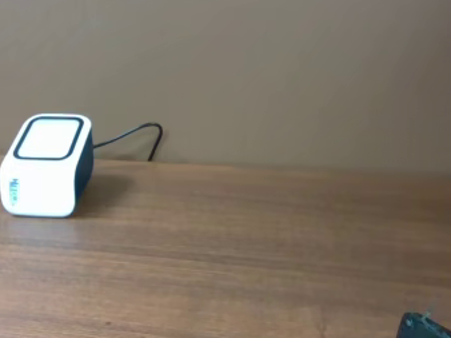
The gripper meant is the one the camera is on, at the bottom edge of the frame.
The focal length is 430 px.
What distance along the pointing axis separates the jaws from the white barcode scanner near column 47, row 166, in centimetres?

Around 37.2 cm.

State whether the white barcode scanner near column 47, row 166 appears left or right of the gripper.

Left.

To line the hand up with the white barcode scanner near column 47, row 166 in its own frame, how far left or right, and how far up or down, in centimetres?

Left 15.9 cm, down 12.3 cm.

